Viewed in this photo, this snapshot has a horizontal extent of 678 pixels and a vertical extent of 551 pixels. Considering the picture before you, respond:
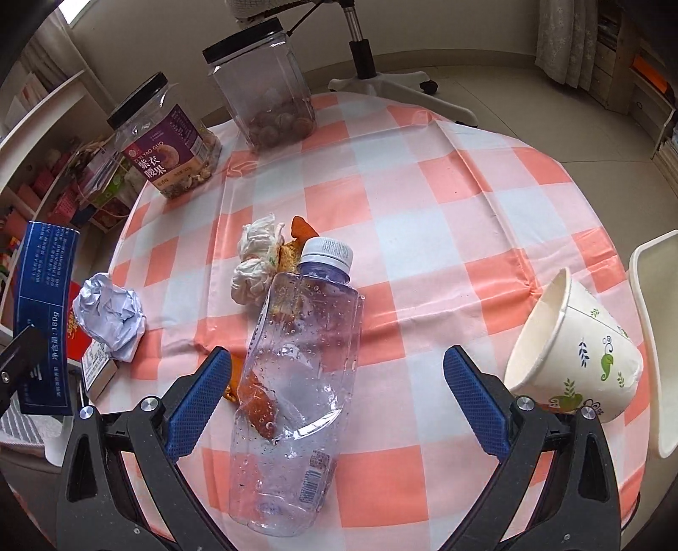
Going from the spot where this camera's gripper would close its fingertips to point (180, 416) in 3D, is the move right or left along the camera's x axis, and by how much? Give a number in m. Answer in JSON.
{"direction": "left", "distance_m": 0.051}

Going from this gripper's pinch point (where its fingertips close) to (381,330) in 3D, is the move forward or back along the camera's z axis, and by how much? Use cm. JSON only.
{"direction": "forward", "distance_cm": 3.5}

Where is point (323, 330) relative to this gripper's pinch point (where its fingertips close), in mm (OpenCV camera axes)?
(-9, -9, 4)

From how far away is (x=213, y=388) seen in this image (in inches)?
3.51

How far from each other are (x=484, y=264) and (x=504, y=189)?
8.0 cm

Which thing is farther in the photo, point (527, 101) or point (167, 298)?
point (527, 101)

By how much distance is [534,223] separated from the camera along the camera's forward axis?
0.165 m

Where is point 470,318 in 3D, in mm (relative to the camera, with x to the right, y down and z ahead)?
(84, 26, 151)

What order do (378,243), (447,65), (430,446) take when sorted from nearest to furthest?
1. (430,446)
2. (378,243)
3. (447,65)

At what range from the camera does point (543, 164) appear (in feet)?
0.616

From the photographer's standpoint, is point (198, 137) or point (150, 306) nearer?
point (150, 306)

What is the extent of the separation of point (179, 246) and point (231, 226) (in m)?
0.078

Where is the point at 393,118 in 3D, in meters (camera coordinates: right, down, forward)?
(0.062, -0.182, 0.256)

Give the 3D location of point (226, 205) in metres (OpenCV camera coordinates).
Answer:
(-0.121, -0.077, 0.256)

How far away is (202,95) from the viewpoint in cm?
82.8

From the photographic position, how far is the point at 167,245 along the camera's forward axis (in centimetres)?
26.6

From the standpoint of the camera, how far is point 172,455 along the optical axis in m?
0.052

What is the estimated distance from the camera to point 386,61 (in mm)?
834

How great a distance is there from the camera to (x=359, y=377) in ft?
0.510

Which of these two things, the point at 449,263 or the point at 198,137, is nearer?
the point at 449,263

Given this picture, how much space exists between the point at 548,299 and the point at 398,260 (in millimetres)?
112

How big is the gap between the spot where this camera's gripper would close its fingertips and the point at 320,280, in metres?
0.038

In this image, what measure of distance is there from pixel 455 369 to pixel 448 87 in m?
1.038

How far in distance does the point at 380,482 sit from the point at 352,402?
57 mm

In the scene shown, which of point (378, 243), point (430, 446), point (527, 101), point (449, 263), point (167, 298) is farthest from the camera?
point (527, 101)

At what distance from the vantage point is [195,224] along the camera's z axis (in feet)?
0.872

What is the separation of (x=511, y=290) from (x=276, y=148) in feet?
0.933
